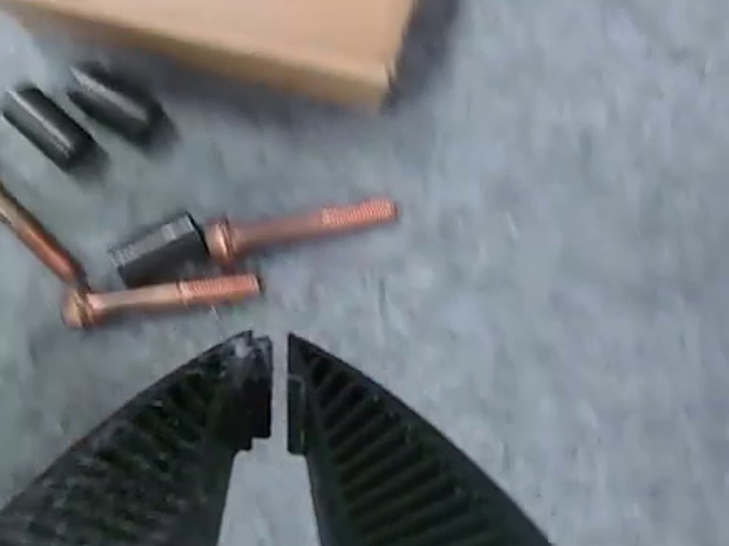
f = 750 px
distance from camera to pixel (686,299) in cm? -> around 30.0 cm
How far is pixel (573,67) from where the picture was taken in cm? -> around 29.9 cm
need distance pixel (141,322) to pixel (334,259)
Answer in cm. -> around 7.9 cm
